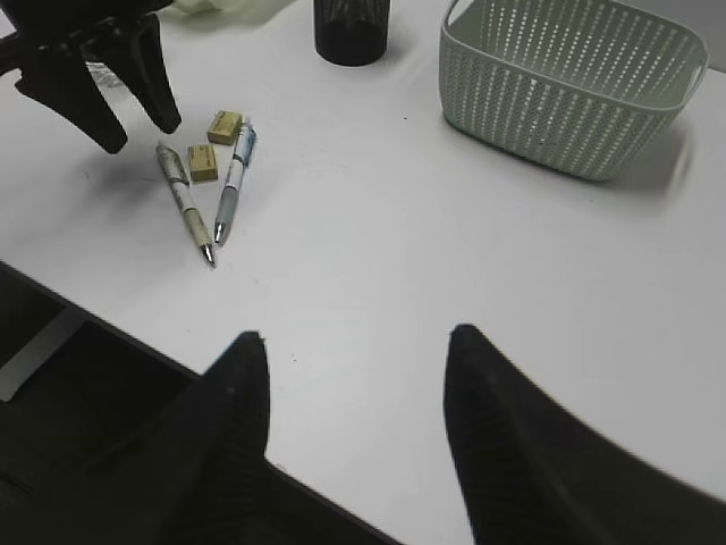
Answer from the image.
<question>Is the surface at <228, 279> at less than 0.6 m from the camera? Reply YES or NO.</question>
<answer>YES</answer>
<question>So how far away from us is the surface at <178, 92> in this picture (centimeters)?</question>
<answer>53.7 cm</answer>
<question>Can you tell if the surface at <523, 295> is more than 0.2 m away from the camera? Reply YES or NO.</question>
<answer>YES</answer>
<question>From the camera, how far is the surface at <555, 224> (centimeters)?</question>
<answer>45.4 cm</answer>
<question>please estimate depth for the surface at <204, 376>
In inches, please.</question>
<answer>3.8 in</answer>
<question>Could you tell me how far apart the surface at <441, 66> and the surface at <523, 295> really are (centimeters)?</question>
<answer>21.4 cm</answer>
